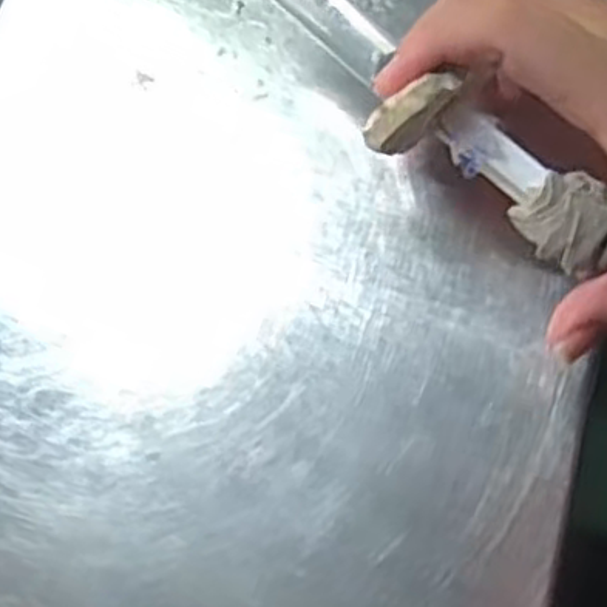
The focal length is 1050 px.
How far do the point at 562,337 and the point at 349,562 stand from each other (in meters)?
0.10

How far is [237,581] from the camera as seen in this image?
12.94 inches

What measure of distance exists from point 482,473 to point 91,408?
127 millimetres

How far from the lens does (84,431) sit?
1.127 ft

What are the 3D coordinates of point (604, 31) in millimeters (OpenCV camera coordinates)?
(87, -78, 293)

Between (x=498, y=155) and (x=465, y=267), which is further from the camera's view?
(x=465, y=267)

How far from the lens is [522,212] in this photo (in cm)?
30.0

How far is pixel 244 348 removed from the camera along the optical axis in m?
0.35

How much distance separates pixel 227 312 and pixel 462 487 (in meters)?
0.09

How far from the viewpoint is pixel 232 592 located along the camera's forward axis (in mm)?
328

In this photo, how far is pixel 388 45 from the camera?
309mm

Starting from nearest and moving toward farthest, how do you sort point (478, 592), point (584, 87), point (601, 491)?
point (584, 87), point (478, 592), point (601, 491)

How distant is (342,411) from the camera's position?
0.34 meters

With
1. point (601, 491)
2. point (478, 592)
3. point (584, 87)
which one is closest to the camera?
point (584, 87)

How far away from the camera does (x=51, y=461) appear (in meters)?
0.34

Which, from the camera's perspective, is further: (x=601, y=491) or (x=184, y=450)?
(x=601, y=491)

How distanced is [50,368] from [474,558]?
0.487 ft

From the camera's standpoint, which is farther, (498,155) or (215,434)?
(215,434)

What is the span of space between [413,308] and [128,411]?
98 mm

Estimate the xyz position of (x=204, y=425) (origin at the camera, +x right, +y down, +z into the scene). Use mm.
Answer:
(-31, 39, 341)

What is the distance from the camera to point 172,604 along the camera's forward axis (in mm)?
328

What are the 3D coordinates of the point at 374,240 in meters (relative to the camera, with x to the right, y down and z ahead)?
(0.024, -0.021, 0.349)

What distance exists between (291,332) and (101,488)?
0.253 feet
